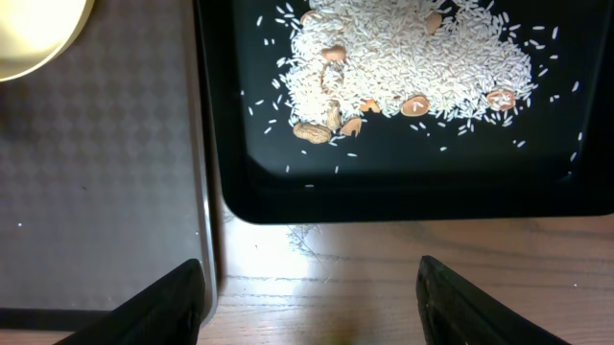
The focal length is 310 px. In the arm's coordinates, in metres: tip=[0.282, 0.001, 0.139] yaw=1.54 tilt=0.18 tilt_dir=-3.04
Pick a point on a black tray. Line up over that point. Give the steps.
Black tray: at (489, 178)
Going straight down, the gripper lands at: (309, 169)
Error right in the image ≈ 0.137 m
Error up in the image ≈ -0.006 m
Image right, in the arm's axes = (cos(yaw), sin(yaw)) = (cos(1.54), sin(1.54)) = (0.031, 1.000)
Image up, in the arm's axes = (-sin(yaw), cos(yaw)) = (-1.000, 0.031)
Move = error right × image right + error up × image up = 0.137 × (0.031, 1.000) + (-0.006) × (-1.000, 0.031) = (0.010, 0.137) m
New position = tip + move = (0.282, 0.001) + (0.010, 0.137) = (0.292, 0.138) m
Distance to move = √(0.010² + 0.137²) = 0.137 m
Lined up to begin with (within 0.02 m)? 0.137 ≥ 0.02, so no
